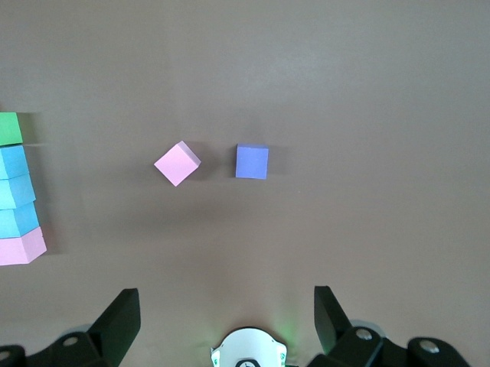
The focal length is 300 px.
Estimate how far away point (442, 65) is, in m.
0.583
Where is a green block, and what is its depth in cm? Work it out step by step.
Position in the image: (11, 135)
Opposite edges: (11, 112), (11, 144)
Span in the image = 144 - 112 = 32 px
True span ~ 6.3 cm
Distance = focal length * true span / span in the image = 300 * 6.3 / 32 = 59.1 cm
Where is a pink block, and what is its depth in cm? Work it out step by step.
Position in the image: (179, 162)
Opposite edges: (168, 152), (188, 175)
Span in the image = sqrt((188 - 168)**2 + (175 - 152)**2) = 30 px
True span ~ 5.7 cm
Distance = focal length * true span / span in the image = 300 * 5.7 / 30 = 57.0 cm
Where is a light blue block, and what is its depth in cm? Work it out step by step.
Position in the image: (17, 222)
Opposite edges: (14, 210), (21, 236)
Span in the image = sqrt((21 - 14)**2 + (236 - 210)**2) = 27 px
True span ~ 5.5 cm
Distance = focal length * true span / span in the image = 300 * 5.5 / 27 = 61.1 cm
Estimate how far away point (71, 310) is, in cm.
71.3
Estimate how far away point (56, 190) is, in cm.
63.7
